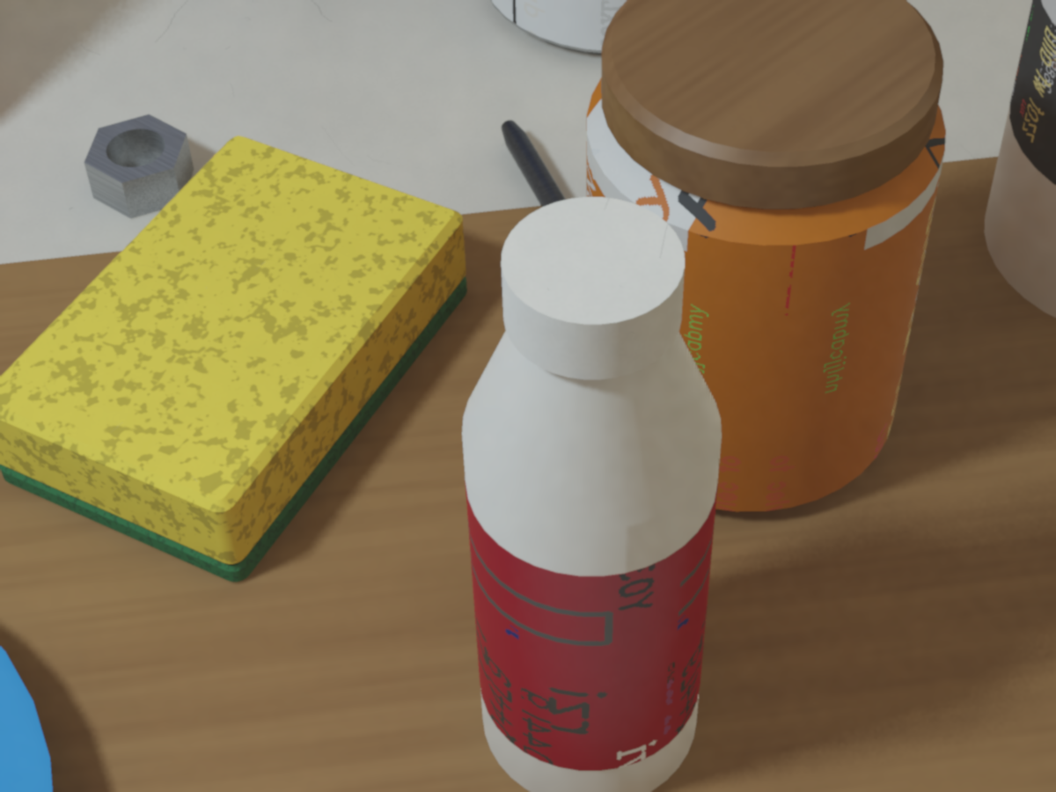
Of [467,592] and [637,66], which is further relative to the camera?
[467,592]

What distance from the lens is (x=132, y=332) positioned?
0.44m

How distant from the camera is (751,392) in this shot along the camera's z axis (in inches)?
15.81

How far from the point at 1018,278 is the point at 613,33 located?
15.7cm

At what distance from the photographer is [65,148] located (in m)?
0.54

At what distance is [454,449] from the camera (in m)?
0.46

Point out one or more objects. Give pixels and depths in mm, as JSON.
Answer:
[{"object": "bottle", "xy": [590, 504], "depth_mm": 315}, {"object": "jar", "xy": [781, 213], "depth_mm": 368}]

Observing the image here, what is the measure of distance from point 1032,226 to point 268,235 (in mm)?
194

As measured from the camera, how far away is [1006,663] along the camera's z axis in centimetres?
41.0

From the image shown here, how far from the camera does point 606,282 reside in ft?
0.98

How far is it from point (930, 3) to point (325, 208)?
219mm

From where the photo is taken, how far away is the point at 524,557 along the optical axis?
1.080ft

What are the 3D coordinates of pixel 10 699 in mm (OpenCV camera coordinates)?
(-108, 64, 387)

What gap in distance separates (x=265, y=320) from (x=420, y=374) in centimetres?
4.6

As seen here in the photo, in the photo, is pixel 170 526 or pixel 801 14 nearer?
pixel 801 14

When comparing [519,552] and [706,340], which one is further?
[706,340]

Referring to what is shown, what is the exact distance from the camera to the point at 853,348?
15.69 inches

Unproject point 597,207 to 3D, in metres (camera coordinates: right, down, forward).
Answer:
(0.012, -0.032, 0.310)
